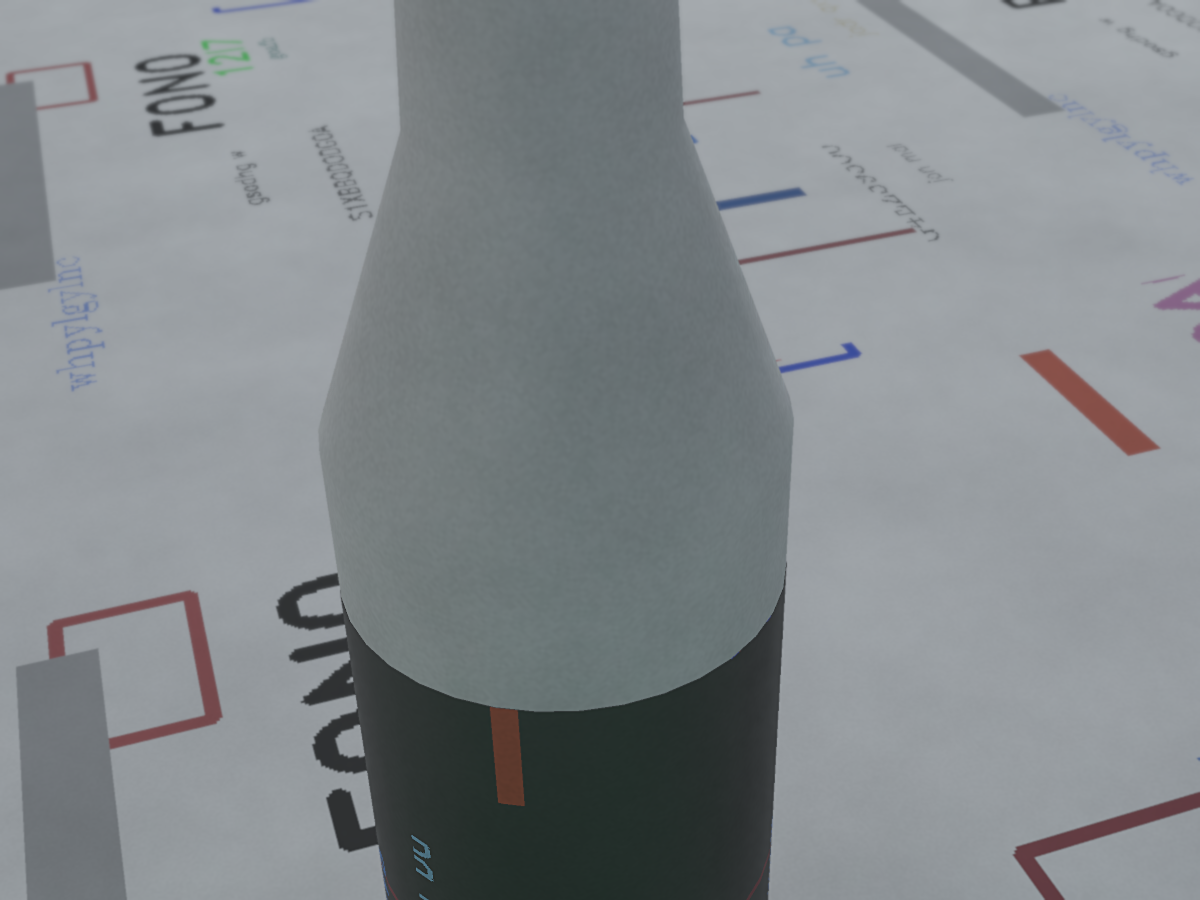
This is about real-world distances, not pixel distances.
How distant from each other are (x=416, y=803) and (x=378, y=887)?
113 millimetres

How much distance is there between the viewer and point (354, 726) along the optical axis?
35.0 centimetres

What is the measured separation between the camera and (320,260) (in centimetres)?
53.3

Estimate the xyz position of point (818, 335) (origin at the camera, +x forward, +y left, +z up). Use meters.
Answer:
(0.484, -0.067, 0.035)

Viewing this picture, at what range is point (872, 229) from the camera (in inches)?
21.33

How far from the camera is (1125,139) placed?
59.8 cm

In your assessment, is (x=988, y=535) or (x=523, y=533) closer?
(x=523, y=533)

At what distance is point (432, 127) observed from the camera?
167mm

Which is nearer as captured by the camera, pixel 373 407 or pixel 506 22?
pixel 506 22

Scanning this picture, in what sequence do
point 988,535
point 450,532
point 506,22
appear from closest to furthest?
point 506,22 < point 450,532 < point 988,535

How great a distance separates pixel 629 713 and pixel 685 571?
0.02 m

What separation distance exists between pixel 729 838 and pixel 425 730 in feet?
0.15

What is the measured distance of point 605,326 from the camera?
0.17m

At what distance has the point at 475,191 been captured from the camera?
0.547ft

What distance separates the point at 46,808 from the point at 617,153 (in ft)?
0.76

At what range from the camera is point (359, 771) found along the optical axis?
1.111 ft

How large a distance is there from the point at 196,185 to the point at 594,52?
45.4 cm

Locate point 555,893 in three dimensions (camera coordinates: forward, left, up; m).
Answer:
(0.207, 0.006, -0.058)

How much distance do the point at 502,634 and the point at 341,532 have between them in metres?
0.03

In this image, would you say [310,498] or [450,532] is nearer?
[450,532]

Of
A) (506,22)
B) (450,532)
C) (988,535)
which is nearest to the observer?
(506,22)

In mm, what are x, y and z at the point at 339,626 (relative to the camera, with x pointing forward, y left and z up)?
(378, 62, -42)

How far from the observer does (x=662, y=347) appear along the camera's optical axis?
0.17 metres
